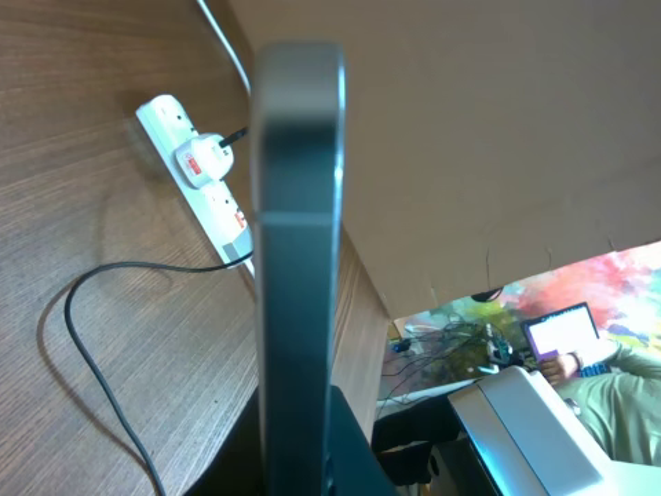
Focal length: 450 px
dist the spot at pixel 413,104 to the socket at 171,121? (in millimeters)
Around 458 millimeters.
Is the spot at pixel 248,50 nearer than 2000 millimeters to the camera or not?
yes
depth from camera for the socket at 171,121
(in millimeters)
About 481 millimeters.
Could you figure out which of the spot at pixel 350,448 and the spot at pixel 489,146 is farther away?
It would be the spot at pixel 489,146.
does the spot at pixel 521,353 exceed 5000 millimeters in distance from the camera
no
